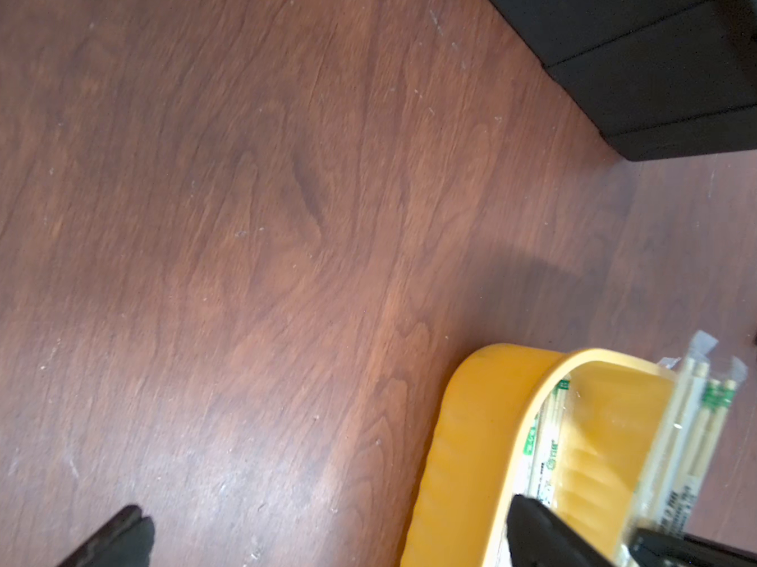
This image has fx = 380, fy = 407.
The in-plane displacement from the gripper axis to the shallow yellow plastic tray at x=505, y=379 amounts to 0.091 metres to the right and 0.041 metres down.
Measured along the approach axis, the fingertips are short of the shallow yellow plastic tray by 0.099 metres.
